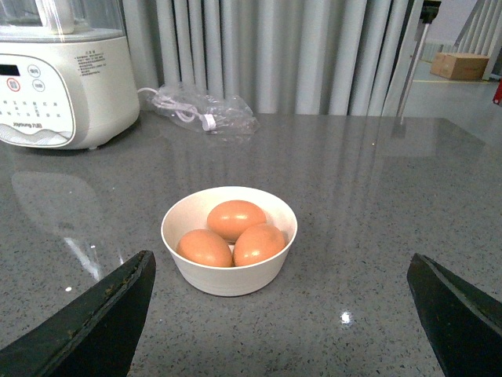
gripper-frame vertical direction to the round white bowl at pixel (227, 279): down
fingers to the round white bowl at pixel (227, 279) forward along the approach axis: 9.7 centimetres
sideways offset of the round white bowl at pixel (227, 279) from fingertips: 2.6 centimetres to the left
